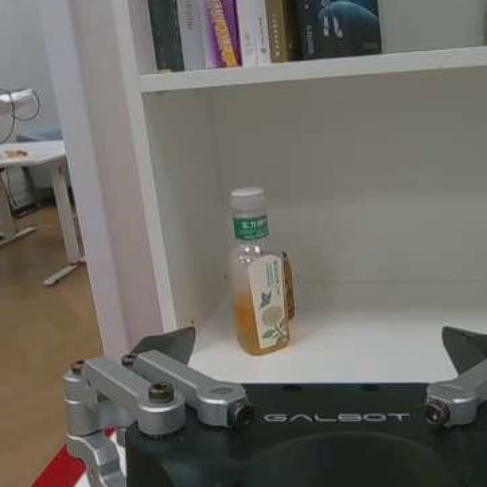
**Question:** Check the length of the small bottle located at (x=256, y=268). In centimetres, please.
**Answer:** Around 19.8 centimetres.

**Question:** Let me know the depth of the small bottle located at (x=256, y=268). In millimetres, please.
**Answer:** Around 608 millimetres.

